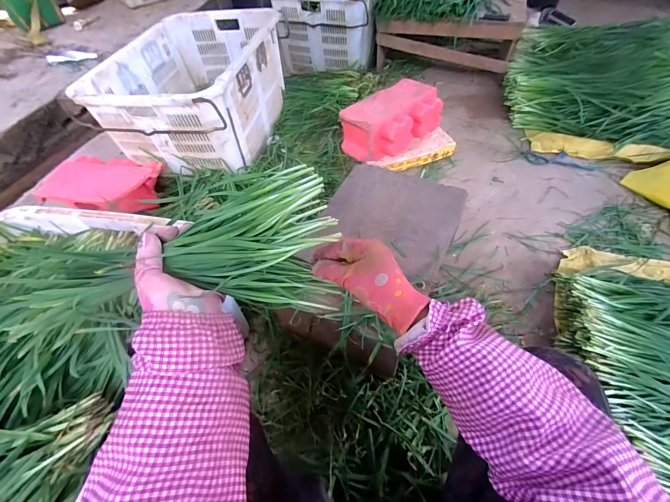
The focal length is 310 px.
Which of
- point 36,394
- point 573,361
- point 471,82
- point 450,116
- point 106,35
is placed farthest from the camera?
point 106,35

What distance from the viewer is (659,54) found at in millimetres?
1044

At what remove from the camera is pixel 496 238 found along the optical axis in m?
0.895

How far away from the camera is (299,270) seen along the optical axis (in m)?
0.363

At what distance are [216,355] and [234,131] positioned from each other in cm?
83.1

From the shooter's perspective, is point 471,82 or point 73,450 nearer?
point 73,450

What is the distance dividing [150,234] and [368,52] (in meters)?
1.444

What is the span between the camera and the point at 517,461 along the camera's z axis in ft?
0.874

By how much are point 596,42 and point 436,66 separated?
602 mm

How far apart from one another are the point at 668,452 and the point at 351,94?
138.3 centimetres

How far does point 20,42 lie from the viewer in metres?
1.788

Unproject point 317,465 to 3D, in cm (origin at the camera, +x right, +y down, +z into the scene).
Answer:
(-3.2, 39.6, 56.6)

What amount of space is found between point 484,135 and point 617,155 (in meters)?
0.423

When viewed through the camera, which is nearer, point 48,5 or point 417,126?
point 417,126

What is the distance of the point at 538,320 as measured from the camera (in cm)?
76.6

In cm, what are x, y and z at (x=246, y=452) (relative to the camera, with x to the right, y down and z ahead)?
(-9.1, 20.6, 31.5)

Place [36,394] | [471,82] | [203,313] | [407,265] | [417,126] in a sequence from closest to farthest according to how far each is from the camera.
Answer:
[203,313]
[36,394]
[407,265]
[417,126]
[471,82]

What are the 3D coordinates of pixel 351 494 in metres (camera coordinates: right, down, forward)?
(0.030, 0.447, 0.565)

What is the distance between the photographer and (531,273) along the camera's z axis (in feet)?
2.744

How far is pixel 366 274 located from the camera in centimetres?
33.0

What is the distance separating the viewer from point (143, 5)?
203.8 cm

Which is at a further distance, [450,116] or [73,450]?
[450,116]

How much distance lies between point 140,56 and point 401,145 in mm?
962
